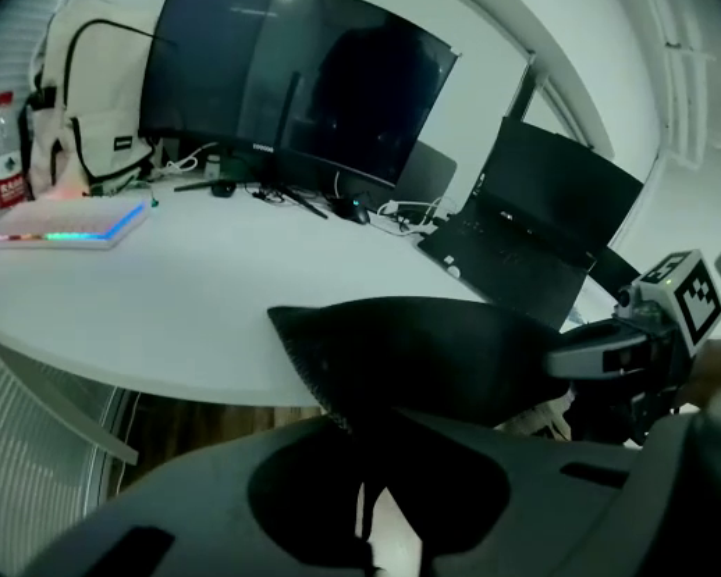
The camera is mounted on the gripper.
Prompt: Work out which of the tabletop seen at [184, 313] and pixel [524, 310] is closer to the camera.
Response: The tabletop seen at [184, 313].

Prompt: which one closer to camera, pixel [521, 298] or pixel [256, 319]?
Response: Pixel [256, 319].

Prompt: how far away is pixel [408, 256] from the camera in this shot
Response: 17.4 inches.

